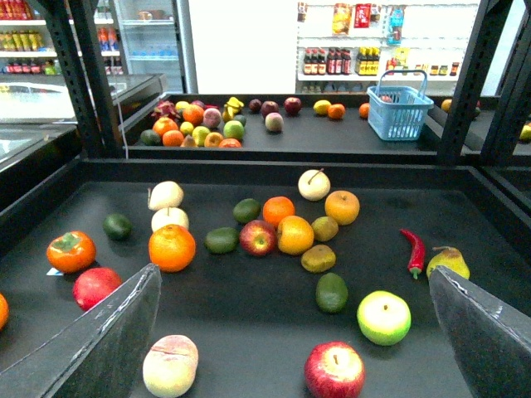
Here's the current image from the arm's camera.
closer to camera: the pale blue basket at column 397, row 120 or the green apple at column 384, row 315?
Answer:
the green apple
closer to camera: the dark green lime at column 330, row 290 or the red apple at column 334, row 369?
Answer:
the red apple
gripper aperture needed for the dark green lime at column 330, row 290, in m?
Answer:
0.055 metres
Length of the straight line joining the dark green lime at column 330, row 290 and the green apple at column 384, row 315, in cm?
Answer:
10.3 centimetres
